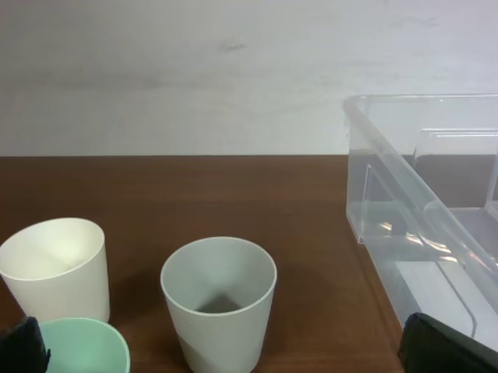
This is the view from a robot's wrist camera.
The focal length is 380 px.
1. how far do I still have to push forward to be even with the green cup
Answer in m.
0.092 m
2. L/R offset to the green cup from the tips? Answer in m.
0.086 m to the left
